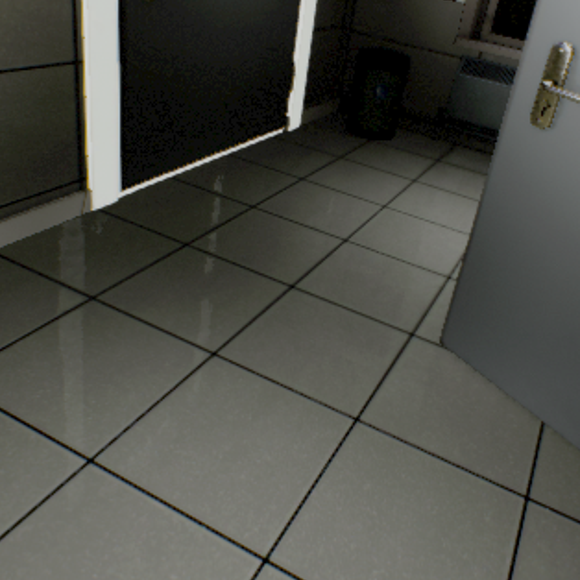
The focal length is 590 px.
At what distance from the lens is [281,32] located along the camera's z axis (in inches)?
135

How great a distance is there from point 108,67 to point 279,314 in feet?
4.04

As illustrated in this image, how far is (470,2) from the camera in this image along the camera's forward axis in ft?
12.2

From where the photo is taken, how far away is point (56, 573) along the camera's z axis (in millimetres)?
1322

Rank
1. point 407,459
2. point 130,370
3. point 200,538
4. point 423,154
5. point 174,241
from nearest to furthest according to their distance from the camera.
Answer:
point 200,538 < point 407,459 < point 130,370 < point 174,241 < point 423,154

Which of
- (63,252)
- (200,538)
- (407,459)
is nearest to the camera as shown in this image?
(200,538)

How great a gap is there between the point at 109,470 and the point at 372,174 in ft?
7.89

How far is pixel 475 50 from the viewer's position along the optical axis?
3852 mm

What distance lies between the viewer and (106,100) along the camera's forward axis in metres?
2.45

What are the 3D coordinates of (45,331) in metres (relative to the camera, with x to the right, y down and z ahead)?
(-0.75, 0.12, 1.95)

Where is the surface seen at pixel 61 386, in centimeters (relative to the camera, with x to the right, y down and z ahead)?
(-62, 26, 176)

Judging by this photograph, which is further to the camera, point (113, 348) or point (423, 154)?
point (423, 154)

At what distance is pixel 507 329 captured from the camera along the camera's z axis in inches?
70.8

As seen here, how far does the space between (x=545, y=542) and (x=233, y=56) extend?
2.65 meters

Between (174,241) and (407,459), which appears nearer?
(407,459)

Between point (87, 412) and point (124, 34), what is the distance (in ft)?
5.10

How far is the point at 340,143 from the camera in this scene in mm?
3875

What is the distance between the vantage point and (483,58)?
12.6 ft

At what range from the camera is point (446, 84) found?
405 centimetres

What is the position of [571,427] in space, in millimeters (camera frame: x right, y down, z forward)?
(825, 395, 1694)

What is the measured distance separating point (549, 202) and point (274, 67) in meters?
2.37

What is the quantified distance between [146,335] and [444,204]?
1.90m

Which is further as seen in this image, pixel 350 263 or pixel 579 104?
pixel 350 263
